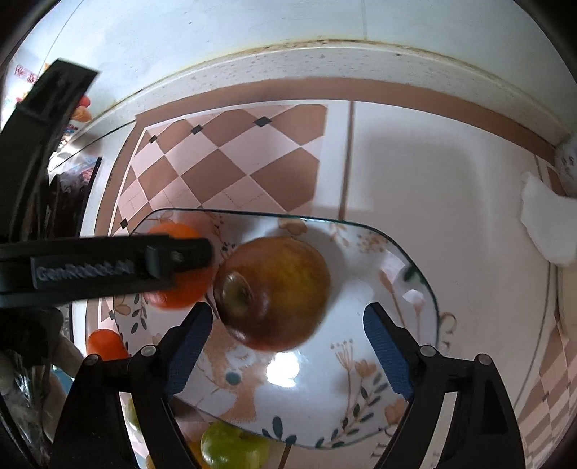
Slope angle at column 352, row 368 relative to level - 3°
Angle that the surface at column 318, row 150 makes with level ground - 0°
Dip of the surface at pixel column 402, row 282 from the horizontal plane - 40°
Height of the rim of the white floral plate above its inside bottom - 2.1 centimetres
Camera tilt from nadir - 19°
